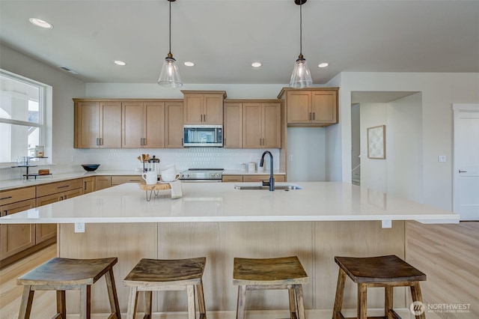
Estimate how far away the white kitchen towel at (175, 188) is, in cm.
163.5
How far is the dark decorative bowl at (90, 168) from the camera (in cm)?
422.3
